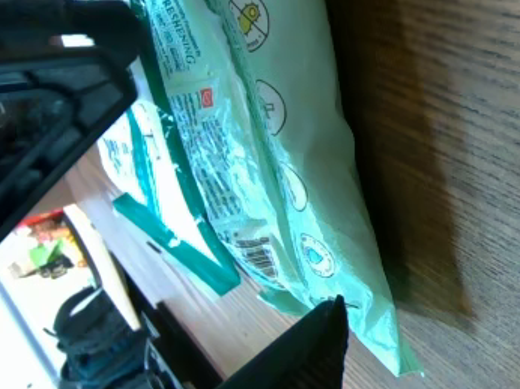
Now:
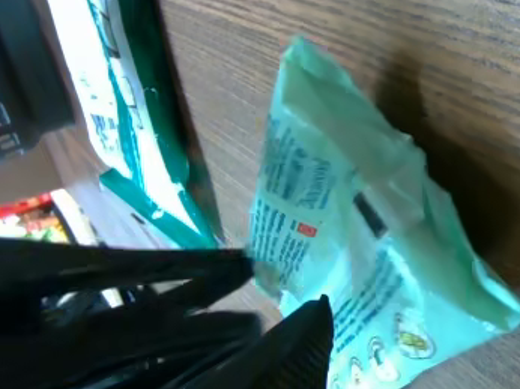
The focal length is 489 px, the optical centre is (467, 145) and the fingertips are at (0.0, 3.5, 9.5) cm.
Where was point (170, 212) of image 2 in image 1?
[187, 241]
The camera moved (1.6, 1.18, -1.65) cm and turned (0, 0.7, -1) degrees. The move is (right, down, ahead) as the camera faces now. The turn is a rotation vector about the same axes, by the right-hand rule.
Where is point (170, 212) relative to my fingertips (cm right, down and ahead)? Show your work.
Match in image 1: (187, 241)
Lens distortion: small
Without the rotation = (187, 241) rotated by (0, -0.7, 1) degrees = (177, 237)
Disparity in y = 237 - 212 = 25 px
Pixels from centre = 237 - 145 = 92 px
Depth = (focal length * move down - pixels from centre * move ahead) / disparity = (489 * 1.18 - 92 * (-1.65)) / 25 = (577.02 - (-151.8)) / 25 = 728.82 / 25 = 29.2 cm
Right of the camera ~ -17.9 cm
Down from the camera ~ 4.0 cm
Offset = (right, down, depth) - fingertips = (-17.9, 4.0, 29.2) - (0.0, 3.5, 9.5) = (-17.9, 0.5, 19.7) cm
Between the fingers? no
